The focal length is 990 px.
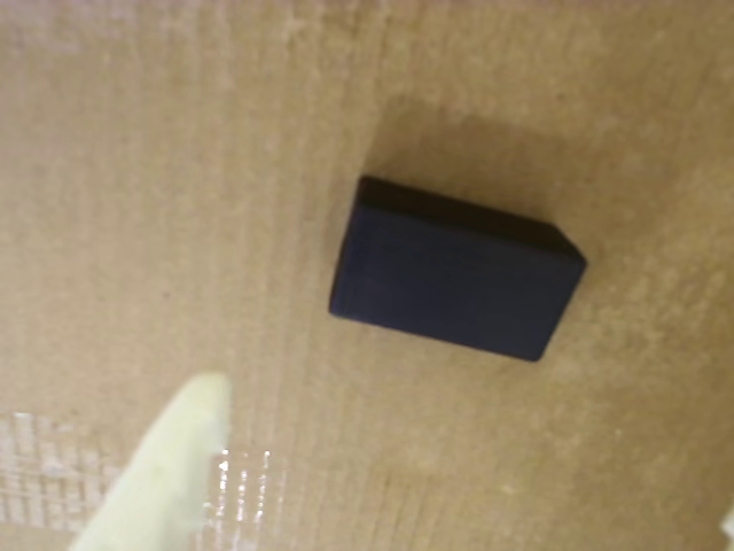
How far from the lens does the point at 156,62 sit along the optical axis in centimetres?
13.5

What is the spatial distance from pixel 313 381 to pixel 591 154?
63 millimetres

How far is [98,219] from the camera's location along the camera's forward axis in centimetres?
15.1

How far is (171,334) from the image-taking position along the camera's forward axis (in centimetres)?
16.6

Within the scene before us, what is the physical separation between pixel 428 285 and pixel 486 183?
0.021m

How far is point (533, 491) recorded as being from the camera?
19.3 centimetres

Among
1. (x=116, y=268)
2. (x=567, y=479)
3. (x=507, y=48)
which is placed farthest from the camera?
(x=567, y=479)

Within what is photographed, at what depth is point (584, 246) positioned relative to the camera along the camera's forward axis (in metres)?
0.158

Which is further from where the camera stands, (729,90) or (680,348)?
(680,348)

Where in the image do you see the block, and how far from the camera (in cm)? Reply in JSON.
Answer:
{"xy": [457, 270], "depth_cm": 13.7}

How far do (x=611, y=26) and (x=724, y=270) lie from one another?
2.06 inches

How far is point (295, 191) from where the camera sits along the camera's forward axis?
149 mm

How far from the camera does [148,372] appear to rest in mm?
171

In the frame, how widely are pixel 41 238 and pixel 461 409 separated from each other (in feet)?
0.259

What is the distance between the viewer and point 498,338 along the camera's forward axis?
145mm

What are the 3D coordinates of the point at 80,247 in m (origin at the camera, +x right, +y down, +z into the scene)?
(-0.045, -0.003, 0.154)

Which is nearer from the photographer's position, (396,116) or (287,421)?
(396,116)

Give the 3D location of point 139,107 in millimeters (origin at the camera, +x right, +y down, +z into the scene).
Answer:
(-32, -22, 139)
